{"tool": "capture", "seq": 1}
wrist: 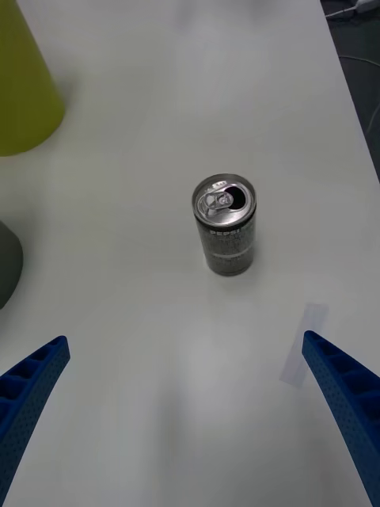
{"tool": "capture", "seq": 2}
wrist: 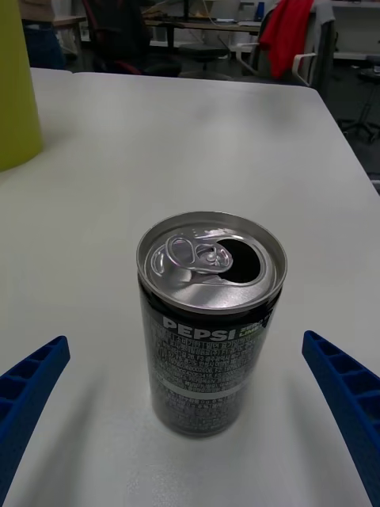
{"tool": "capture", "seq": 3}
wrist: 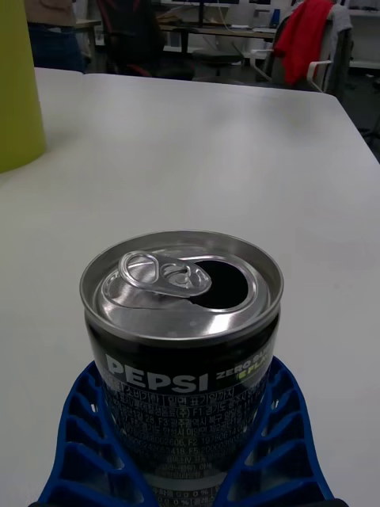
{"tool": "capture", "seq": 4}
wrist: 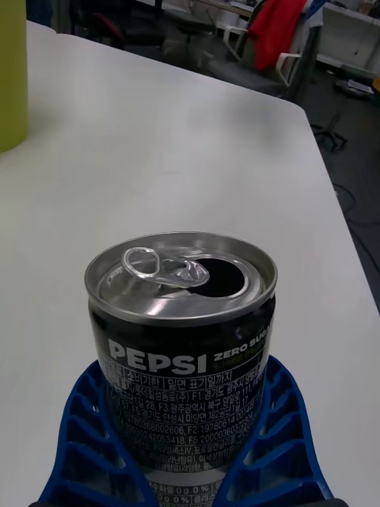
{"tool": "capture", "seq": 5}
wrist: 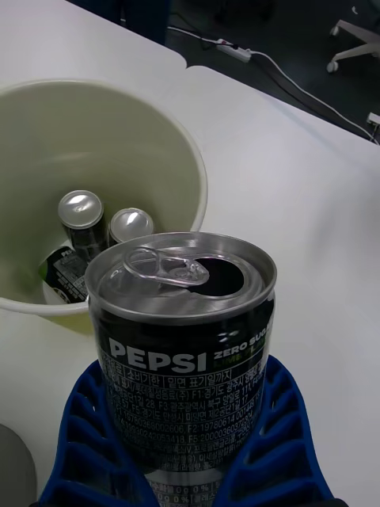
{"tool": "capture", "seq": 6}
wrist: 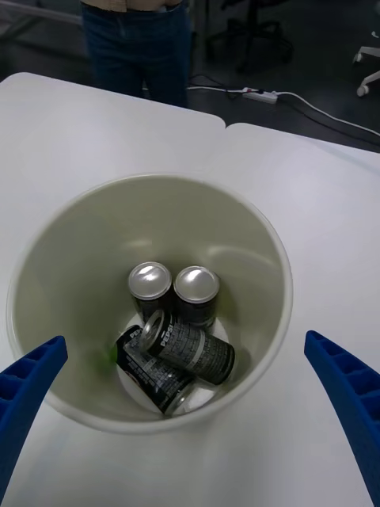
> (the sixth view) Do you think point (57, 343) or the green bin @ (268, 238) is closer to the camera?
Point (57, 343).
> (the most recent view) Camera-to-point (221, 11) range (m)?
2.59 meters.
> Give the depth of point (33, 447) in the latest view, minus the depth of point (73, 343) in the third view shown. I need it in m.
0.18 meters.
